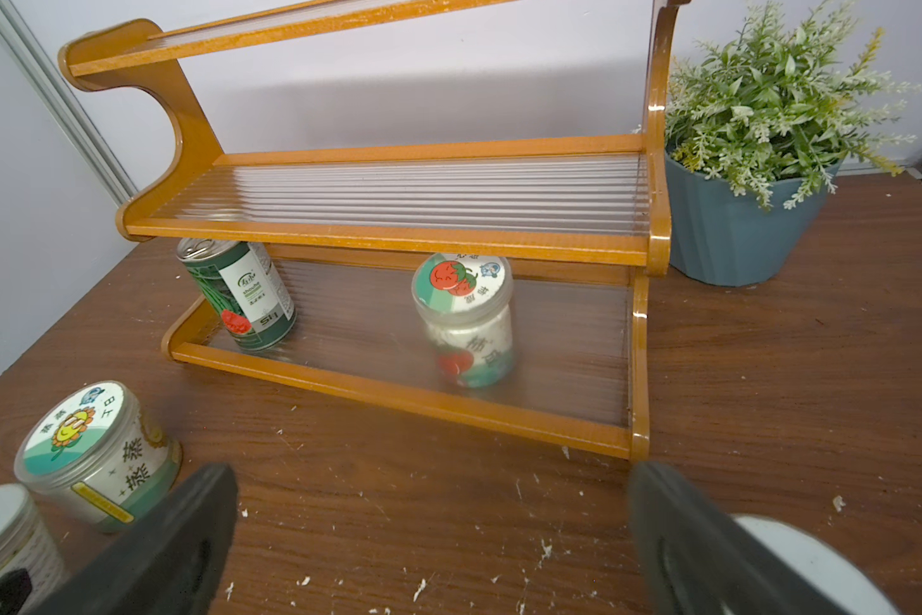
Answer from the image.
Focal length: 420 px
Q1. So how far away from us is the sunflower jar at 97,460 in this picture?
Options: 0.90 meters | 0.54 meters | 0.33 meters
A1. 0.33 meters

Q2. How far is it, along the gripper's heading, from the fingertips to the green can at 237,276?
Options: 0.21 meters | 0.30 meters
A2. 0.30 meters

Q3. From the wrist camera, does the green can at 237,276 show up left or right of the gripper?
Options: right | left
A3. left

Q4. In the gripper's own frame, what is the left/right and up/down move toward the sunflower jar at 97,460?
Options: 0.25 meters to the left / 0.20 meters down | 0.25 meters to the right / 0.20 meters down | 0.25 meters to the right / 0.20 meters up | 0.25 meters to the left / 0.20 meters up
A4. 0.25 meters to the left / 0.20 meters down

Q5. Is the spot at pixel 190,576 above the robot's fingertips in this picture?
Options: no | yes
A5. no

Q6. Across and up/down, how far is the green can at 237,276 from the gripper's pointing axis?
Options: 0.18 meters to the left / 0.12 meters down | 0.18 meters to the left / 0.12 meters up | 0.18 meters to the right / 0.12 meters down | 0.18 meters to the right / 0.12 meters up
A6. 0.18 meters to the left / 0.12 meters down

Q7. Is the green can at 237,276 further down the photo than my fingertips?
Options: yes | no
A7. no

